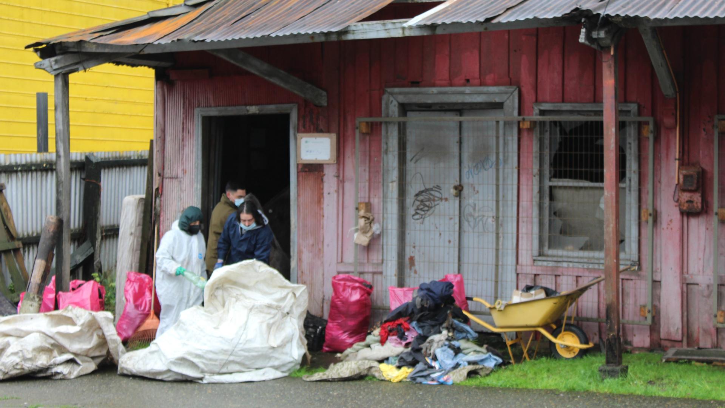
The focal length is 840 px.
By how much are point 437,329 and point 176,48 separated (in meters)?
3.62

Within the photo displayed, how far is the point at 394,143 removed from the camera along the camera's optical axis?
29.3 ft

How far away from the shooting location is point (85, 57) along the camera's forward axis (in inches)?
338

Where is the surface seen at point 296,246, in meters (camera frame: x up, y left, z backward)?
(-0.47, 0.75, -9.43)

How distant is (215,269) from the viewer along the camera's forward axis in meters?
7.92

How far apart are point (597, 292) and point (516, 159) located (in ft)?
5.06

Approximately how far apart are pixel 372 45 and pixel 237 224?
2.43 m

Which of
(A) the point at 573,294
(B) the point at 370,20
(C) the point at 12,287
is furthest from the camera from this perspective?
(C) the point at 12,287

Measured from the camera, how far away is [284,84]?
8.92 metres

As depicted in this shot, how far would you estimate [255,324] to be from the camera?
7.59m

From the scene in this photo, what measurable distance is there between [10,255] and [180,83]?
11.4ft

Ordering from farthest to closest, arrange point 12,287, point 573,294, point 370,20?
point 12,287 > point 370,20 > point 573,294

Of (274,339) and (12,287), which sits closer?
(274,339)

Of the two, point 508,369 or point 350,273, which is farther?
point 350,273

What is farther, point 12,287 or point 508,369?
point 12,287

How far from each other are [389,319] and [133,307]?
281cm

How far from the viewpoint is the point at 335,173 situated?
9.22 m

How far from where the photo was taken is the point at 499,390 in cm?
686

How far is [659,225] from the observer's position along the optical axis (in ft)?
26.4

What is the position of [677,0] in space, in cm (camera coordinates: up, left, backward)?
(157, -242, -645)

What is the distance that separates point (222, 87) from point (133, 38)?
67.6 inches

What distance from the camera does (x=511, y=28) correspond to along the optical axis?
21.8 feet

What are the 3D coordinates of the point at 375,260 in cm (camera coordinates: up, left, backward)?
(-61, -14, -907)
